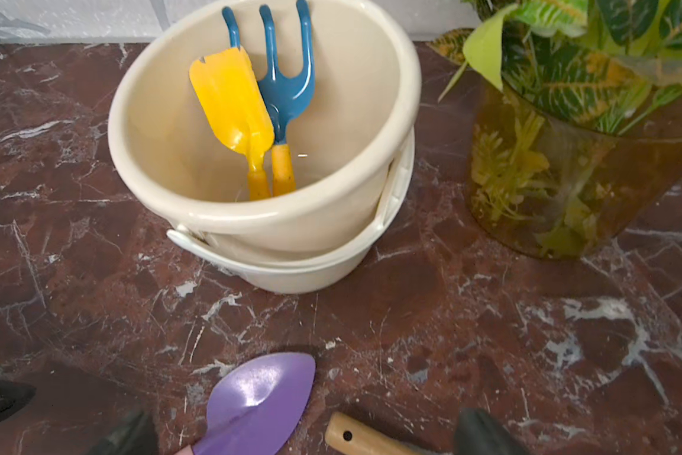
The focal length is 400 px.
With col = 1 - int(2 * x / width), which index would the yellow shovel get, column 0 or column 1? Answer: column 1
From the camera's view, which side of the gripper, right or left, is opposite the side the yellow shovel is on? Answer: right
